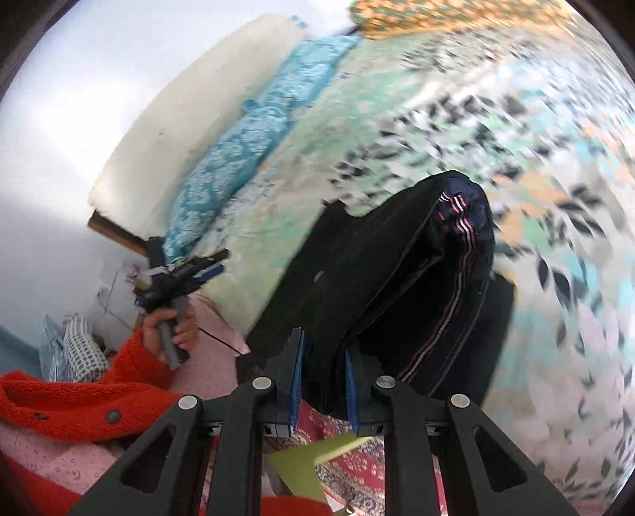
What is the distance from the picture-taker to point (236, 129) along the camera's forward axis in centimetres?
82.5

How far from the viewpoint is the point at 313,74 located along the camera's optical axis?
0.81 metres

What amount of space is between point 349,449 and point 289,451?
16.2 centimetres

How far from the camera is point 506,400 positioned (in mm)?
149

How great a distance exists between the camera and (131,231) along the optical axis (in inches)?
32.58

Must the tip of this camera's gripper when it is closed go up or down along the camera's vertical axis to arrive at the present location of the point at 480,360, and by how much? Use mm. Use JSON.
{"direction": "down", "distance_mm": 44}

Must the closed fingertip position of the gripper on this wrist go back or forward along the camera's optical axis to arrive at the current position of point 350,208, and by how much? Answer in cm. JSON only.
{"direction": "forward", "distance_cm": 27.3}

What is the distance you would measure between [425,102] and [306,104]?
0.59 metres

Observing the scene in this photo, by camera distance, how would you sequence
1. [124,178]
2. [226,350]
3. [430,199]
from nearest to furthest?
[430,199]
[226,350]
[124,178]

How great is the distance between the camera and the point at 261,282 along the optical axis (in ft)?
1.53

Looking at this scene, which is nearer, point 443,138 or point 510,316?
point 510,316

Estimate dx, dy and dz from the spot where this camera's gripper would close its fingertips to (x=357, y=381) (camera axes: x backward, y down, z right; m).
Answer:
(0.050, 0.002, 0.012)

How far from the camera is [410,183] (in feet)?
1.13

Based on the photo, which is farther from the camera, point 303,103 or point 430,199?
point 303,103

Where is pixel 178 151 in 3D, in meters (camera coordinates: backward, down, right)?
(-0.830, -0.527, -0.615)

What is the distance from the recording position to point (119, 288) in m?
0.88

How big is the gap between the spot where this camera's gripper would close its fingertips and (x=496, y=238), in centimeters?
23.1

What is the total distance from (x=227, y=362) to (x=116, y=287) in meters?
0.87

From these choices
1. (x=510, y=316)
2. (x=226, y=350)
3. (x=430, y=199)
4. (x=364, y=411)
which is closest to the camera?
(x=364, y=411)

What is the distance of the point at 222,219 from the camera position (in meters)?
0.78

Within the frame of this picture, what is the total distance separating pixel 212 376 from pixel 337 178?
0.47 m

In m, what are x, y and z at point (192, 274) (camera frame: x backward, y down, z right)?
(-0.344, 0.003, -0.201)

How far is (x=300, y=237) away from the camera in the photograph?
45.2cm

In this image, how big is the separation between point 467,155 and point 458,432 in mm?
380

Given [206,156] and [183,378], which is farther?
[206,156]

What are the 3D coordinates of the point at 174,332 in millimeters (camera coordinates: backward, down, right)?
(-336, 97, -237)

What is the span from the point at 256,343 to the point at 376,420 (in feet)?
0.98
